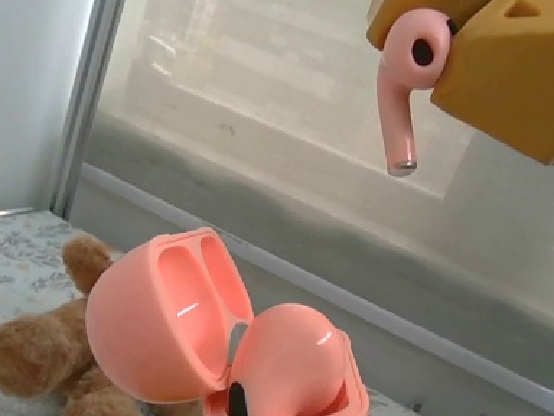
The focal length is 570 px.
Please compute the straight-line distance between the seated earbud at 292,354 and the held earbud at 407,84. 2.4 inches
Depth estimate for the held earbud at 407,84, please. 4.3 inches
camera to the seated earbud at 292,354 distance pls 2.7 inches
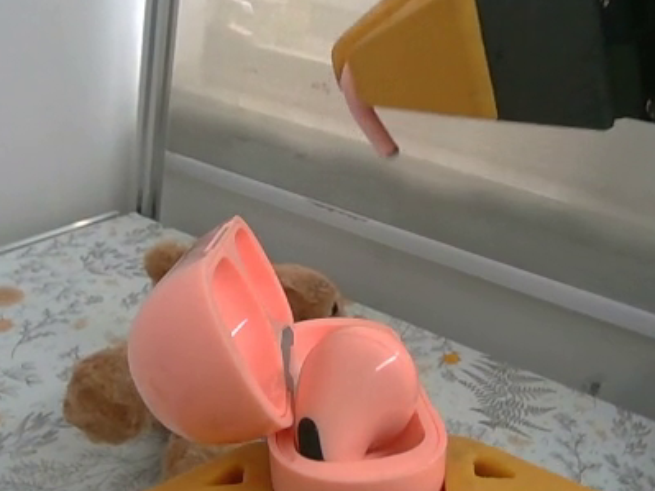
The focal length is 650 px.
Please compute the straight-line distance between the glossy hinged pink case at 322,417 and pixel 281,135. 33.0 inches
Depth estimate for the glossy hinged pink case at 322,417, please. 2.9 inches
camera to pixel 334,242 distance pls 35.3 inches
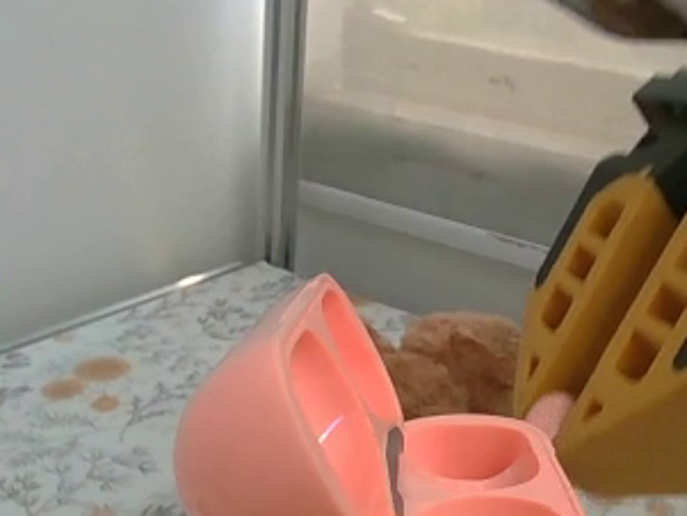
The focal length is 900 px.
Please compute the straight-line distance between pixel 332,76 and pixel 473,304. 11.4 inches
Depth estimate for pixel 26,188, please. 31.3 inches
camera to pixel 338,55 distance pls 38.4 inches
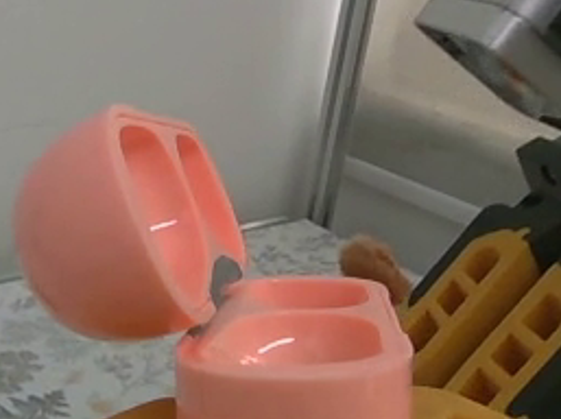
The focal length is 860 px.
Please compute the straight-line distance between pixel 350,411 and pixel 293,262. 34.3 inches
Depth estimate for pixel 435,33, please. 7.8 inches
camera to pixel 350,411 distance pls 2.8 inches
